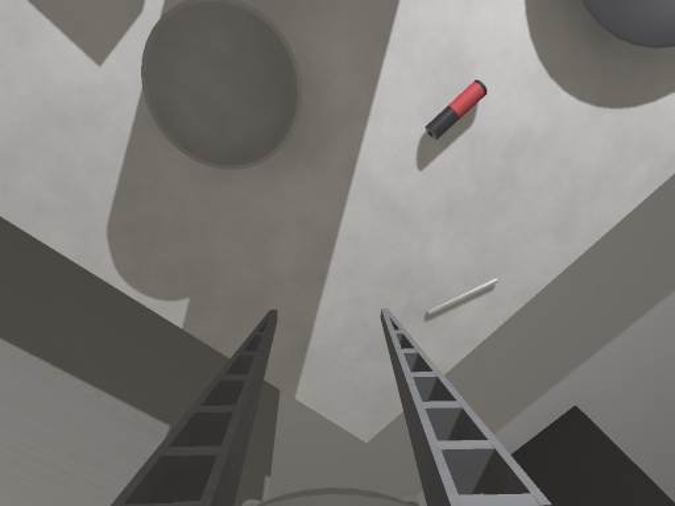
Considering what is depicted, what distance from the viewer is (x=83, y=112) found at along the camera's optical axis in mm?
242

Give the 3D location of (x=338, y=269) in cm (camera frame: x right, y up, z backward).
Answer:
(0.1, -1.5, -30.2)

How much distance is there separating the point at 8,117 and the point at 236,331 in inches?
9.48

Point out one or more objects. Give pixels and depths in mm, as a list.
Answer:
- bowl (222,83): 239 mm
- battery (456,110): 250 mm

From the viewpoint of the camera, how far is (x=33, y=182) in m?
0.255

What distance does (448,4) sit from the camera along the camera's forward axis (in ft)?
0.781

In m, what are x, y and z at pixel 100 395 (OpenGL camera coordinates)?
(-0.309, -0.187, -0.422)

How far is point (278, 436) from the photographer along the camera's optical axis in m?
1.553

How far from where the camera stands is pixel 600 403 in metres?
1.660

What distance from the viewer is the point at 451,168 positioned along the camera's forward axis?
279mm

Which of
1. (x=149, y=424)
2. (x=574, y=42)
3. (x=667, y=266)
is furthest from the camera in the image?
(x=667, y=266)

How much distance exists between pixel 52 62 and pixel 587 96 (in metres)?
0.413

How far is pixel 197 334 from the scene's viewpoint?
0.312m

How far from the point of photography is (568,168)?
0.943 feet

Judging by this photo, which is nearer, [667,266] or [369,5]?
[369,5]

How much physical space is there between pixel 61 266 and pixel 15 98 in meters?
0.392

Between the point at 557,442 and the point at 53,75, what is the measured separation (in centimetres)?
216.9

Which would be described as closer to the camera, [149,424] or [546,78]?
[546,78]
